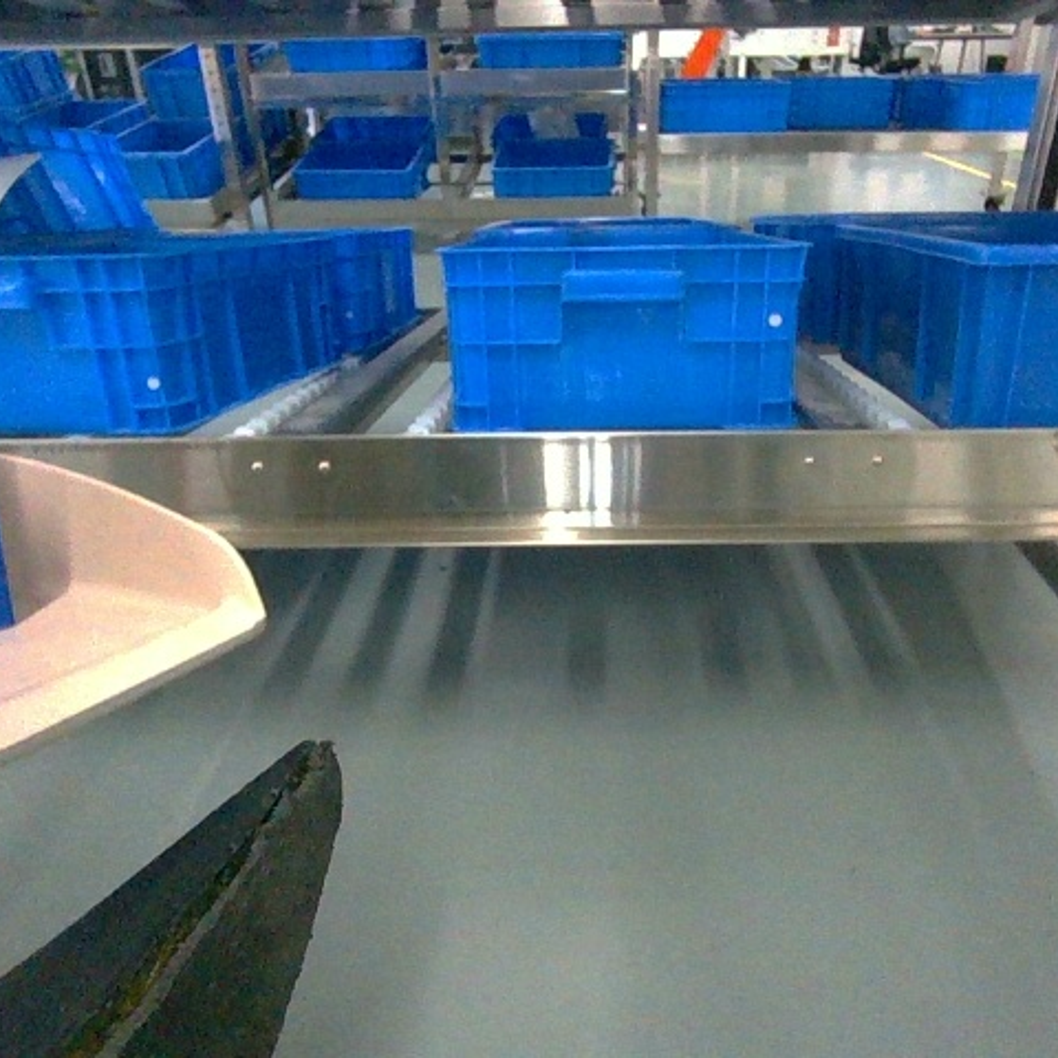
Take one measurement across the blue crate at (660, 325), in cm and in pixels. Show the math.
Real size ≈ 28.7 cm
Endpoints: (450, 325), (794, 325)
Size in pixels = 794 − 450 = 344 px
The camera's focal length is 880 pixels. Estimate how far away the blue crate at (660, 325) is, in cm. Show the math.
Depth = focal length × real size ÷ size in pixels = 880 × 28.7 ÷ 344 = 73.4 cm
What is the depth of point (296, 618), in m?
1.16
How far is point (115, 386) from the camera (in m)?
0.77
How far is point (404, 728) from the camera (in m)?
0.98
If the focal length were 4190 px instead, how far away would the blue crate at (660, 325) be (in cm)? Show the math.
Depth = focal length × real size ÷ size in pixels = 4190 × 28.7 ÷ 344 = 349.6 cm
